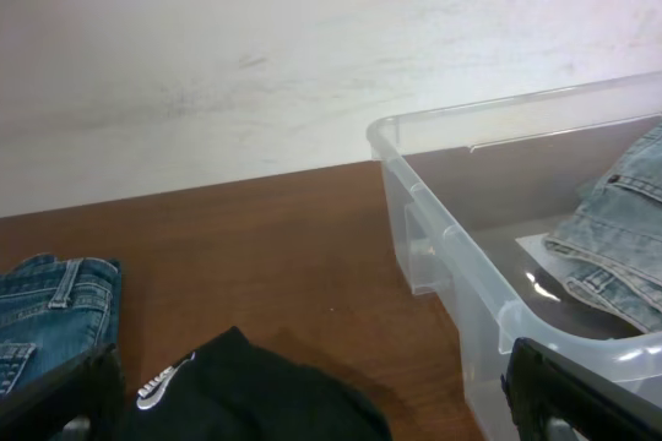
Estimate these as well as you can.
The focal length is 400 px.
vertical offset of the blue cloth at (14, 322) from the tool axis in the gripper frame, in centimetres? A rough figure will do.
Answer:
For the arm to point straight at the blue cloth at (14, 322), its up/down shift in the tool frame is 15 centimetres down.
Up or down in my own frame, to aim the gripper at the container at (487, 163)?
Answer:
In the end effector's frame, the vertical direction toward the container at (487, 163) is down.
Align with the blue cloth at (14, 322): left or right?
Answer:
My answer: left.
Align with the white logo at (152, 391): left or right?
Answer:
My answer: left.
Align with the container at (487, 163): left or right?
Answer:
My answer: right.
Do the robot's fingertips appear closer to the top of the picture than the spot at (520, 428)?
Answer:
Yes.
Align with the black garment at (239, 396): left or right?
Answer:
My answer: left.
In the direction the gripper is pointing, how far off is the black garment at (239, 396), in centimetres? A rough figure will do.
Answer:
Still 10 centimetres.
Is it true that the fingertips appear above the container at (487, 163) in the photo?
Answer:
No.
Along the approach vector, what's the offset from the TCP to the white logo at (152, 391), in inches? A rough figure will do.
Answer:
4 inches from the fingertips.
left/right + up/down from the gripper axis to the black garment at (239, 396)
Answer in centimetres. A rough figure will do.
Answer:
Shift 5 centimetres to the left and 13 centimetres down.
